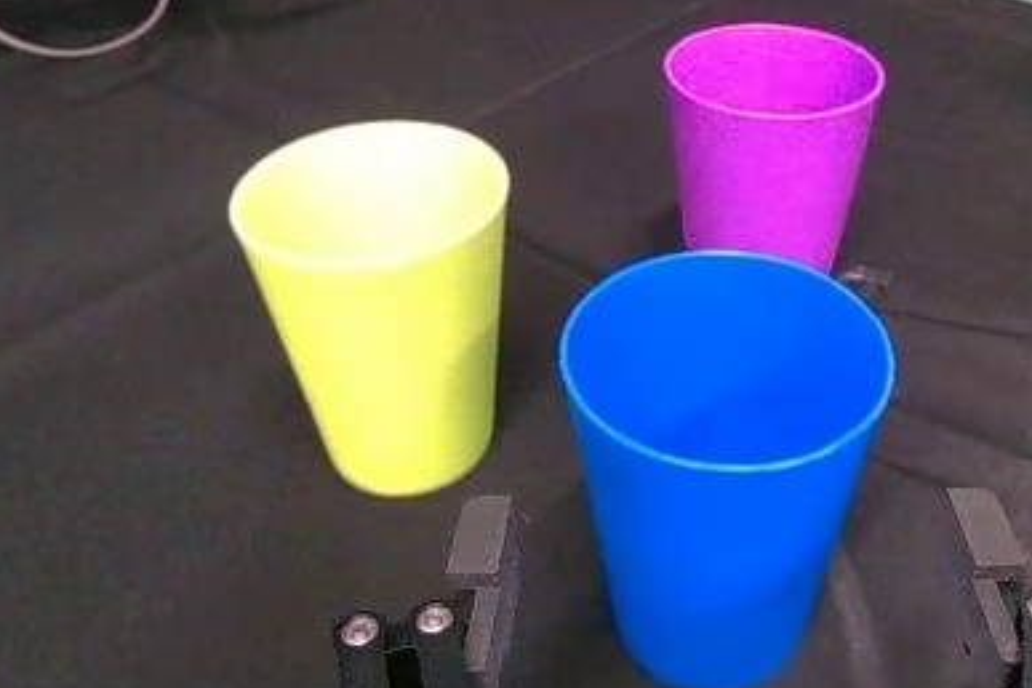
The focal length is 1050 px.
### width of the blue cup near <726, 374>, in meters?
Roughly 0.055m.

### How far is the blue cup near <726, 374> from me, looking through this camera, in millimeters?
Roughly 241mm.

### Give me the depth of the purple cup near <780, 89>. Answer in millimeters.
Roughly 343mm.

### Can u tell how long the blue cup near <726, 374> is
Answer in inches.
Roughly 3.6in.

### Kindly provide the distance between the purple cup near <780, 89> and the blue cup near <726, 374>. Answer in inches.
Roughly 5.1in.

